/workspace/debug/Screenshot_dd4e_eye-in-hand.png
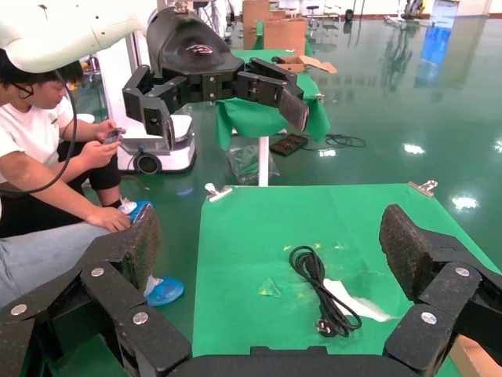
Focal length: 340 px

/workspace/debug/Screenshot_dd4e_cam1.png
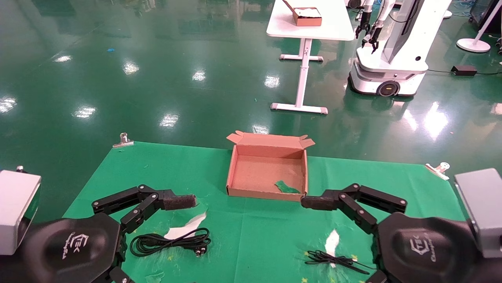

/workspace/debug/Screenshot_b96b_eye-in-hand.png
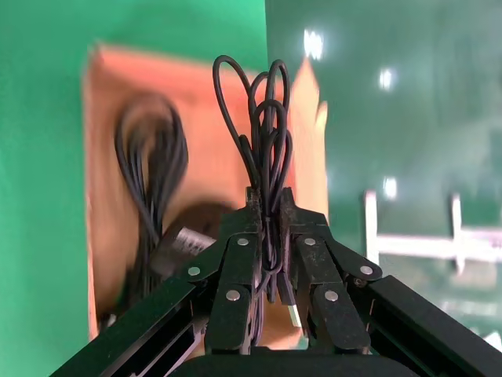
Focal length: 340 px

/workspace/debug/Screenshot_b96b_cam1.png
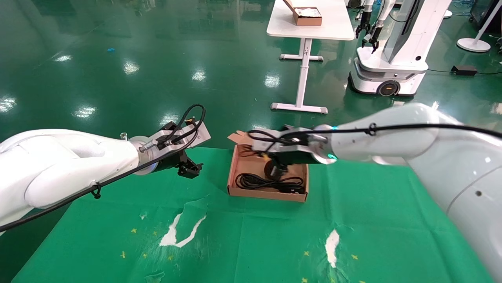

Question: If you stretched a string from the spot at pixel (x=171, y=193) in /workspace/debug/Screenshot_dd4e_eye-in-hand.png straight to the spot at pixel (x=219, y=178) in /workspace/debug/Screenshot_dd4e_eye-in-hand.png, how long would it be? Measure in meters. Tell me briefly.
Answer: Somewhere around 0.36 m.

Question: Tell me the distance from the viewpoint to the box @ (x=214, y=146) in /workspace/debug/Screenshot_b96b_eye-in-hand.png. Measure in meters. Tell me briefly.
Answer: Estimated at 0.35 m.

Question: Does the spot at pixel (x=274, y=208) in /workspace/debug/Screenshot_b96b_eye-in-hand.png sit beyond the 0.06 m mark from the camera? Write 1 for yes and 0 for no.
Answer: 1

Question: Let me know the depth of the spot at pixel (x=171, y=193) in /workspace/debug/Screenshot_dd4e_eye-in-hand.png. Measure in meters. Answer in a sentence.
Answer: The spot at pixel (x=171, y=193) in /workspace/debug/Screenshot_dd4e_eye-in-hand.png sits about 2.24 m away.

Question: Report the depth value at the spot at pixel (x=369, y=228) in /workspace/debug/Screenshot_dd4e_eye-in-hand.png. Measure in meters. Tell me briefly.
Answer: Close to 0.78 m.

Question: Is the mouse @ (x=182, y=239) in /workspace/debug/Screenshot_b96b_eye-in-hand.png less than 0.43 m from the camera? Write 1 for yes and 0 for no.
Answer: 1

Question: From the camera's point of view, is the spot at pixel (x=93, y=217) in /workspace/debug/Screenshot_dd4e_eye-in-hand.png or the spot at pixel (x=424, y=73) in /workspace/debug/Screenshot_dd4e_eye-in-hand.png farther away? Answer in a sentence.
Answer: The spot at pixel (x=424, y=73) in /workspace/debug/Screenshot_dd4e_eye-in-hand.png is deeper.

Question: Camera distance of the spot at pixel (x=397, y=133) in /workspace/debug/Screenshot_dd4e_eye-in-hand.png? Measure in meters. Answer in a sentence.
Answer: It's about 2.57 m away.

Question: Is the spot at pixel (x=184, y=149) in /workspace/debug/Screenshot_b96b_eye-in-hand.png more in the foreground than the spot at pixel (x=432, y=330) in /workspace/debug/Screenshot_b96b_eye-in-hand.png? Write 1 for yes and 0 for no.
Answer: 0

